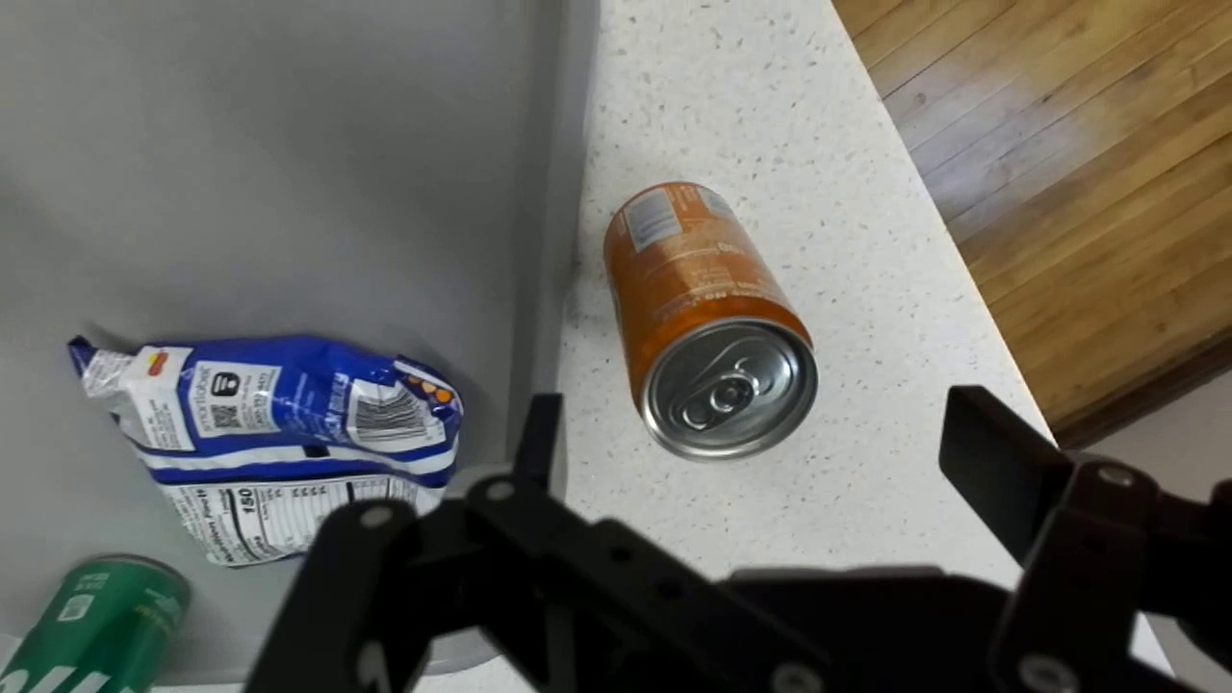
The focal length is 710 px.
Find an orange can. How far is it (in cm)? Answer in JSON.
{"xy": [718, 317], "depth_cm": 19.5}
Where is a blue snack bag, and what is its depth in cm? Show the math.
Pixel: (309, 405)
Endpoints: (137, 451), (457, 450)
Apparent size = √((457 - 137)² + (451 - 450)²) = 320 px
Actual size ≈ 12.4 cm
Depth = focal length · actual size / apparent size = 710 · 12.4 / 320 = 27.5 cm
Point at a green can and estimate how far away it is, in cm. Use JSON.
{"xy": [102, 621], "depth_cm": 31.6}
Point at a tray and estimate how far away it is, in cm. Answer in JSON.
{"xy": [289, 192], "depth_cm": 25.6}
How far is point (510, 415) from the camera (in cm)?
32.2
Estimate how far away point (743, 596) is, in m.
0.093
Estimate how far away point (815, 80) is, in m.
0.258
